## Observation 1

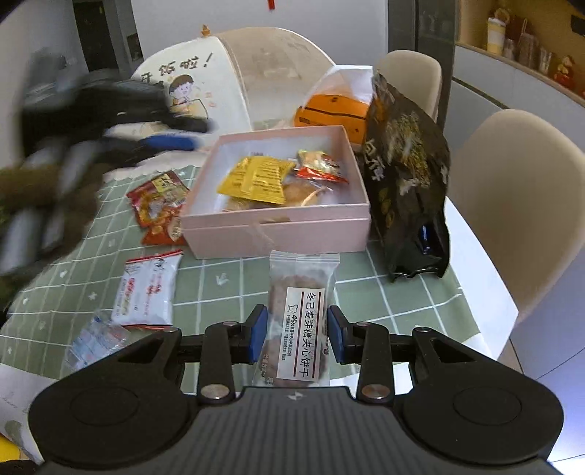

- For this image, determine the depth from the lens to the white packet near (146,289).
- 27 centimeters
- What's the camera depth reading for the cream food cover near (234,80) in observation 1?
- 42 centimeters
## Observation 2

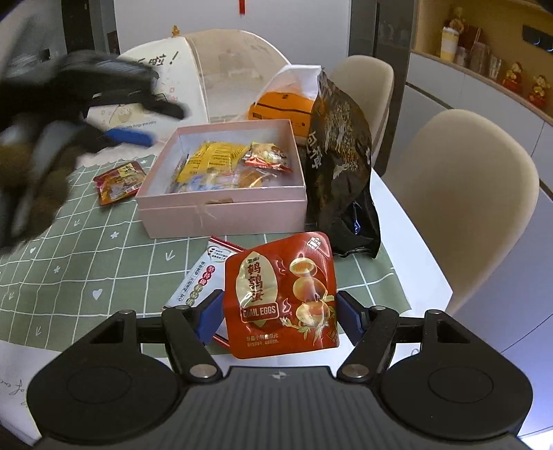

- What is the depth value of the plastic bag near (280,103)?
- 44 centimeters
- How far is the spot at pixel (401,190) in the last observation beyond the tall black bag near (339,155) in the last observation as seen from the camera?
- 39 centimeters
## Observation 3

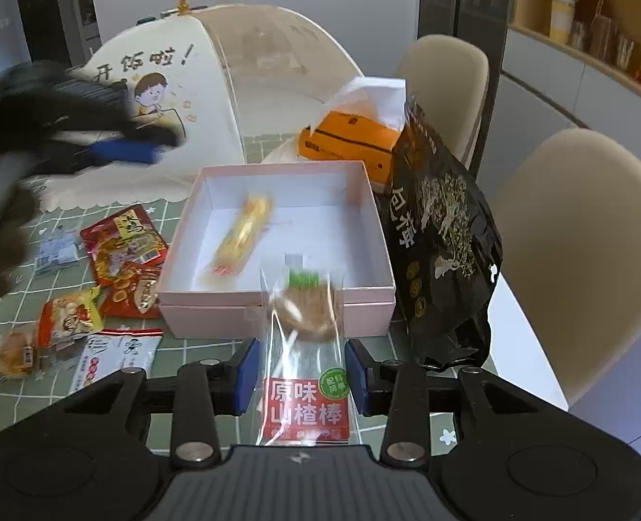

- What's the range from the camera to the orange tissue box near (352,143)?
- 44 centimeters
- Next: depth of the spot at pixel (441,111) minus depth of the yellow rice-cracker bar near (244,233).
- 58 centimeters
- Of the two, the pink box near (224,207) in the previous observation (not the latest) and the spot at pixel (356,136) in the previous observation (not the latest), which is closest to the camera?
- the spot at pixel (356,136) in the previous observation (not the latest)
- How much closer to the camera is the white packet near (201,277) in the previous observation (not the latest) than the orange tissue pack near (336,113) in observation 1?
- 16 centimeters
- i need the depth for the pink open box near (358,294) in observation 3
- 28 centimeters
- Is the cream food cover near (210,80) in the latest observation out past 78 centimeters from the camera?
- no
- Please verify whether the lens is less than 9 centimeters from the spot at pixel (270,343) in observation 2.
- no
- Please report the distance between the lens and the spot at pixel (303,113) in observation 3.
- 69 centimeters
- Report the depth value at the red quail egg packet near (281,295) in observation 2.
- 13 centimeters
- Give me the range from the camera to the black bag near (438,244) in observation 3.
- 28 centimeters
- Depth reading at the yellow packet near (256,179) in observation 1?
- 33 centimeters
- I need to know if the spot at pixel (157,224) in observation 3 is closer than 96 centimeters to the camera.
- yes
